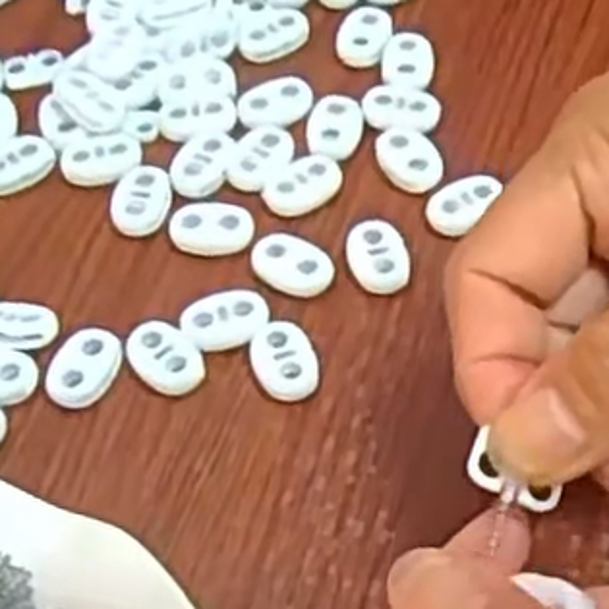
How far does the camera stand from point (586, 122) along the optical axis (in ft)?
0.770

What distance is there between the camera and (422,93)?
35.9 centimetres

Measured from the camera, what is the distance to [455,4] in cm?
38.7

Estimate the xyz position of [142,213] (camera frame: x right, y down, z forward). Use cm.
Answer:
(-4.4, -2.5, 34.2)

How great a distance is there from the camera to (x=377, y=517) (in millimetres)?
287

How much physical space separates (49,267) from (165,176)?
41mm

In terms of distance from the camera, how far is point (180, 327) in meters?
0.318

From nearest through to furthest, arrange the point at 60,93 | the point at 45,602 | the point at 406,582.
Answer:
the point at 406,582 → the point at 45,602 → the point at 60,93

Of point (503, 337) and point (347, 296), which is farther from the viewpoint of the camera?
point (347, 296)

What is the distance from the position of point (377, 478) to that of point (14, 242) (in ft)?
0.413

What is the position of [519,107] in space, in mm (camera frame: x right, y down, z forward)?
(63, -57, 358)

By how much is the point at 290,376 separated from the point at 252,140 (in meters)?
0.080

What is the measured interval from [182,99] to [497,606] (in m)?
0.208

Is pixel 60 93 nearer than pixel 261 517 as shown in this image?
No

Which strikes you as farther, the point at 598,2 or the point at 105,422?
the point at 598,2

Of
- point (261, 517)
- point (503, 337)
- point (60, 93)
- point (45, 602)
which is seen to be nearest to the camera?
point (503, 337)

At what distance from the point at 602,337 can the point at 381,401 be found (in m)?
0.098

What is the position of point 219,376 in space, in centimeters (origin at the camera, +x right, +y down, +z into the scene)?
(-2.2, 1.8, 31.4)

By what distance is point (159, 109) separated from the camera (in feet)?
1.198

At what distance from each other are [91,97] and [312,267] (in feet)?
0.293

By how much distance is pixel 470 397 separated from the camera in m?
0.236

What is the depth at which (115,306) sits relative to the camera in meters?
0.328

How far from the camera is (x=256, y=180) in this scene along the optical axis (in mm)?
347
